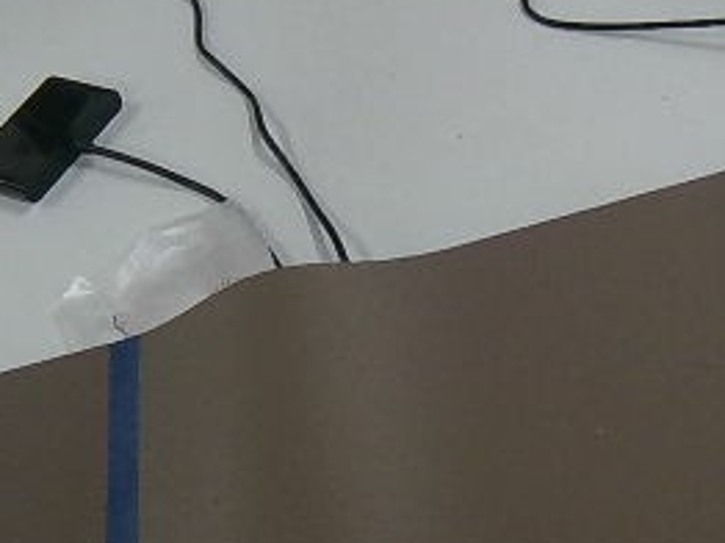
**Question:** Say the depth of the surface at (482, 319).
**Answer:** ~0.379 meters

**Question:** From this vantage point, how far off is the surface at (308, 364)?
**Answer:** ~0.385 meters

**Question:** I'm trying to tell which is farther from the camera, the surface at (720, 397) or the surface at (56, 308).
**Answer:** the surface at (56, 308)

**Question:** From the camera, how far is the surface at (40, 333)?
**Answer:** ~0.578 meters

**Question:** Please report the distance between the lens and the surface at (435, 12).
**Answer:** ~0.657 meters

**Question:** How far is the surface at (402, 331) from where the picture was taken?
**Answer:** ~0.383 meters

